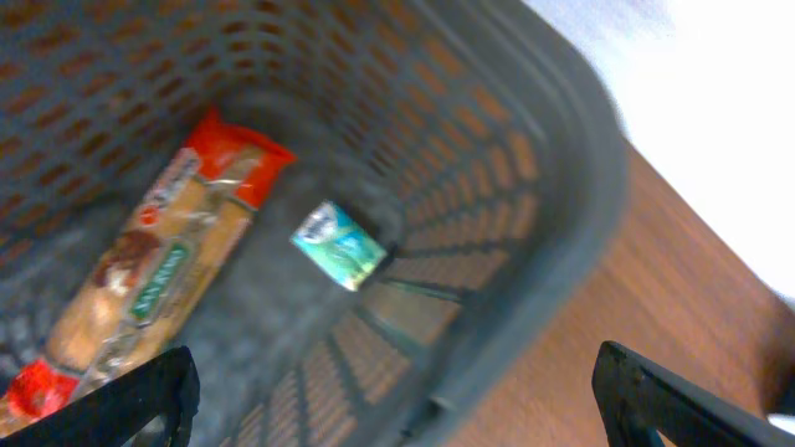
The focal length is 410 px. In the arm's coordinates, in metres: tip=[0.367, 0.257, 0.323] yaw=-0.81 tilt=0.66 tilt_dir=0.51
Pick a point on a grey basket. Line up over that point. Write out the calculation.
Grey basket: pixel (106, 66)
Spot straight below the gripper: (338, 314)
Error right in the picture ≈ -0.170 m
Error up in the picture ≈ 0.170 m
Picture right, in the arm's axes = (cos(yaw), sin(yaw)) = (cos(-0.81), sin(-0.81)) = (0.689, -0.724)
Picture up, in the arm's axes = (-sin(yaw), cos(yaw)) = (0.724, 0.689)
Move = error right * picture right + error up * picture up = -0.170 * (0.689, -0.724) + 0.170 * (0.724, 0.689) = (0.006, 0.240) m
New position = tip + move = (0.367, 0.257) + (0.006, 0.240) = (0.373, 0.497) m
Length of the move = sqrt(0.006^2 + 0.240^2) = 0.240 m
Lined up before the move (within 0.02 m)? 0.240 >= 0.02, so no
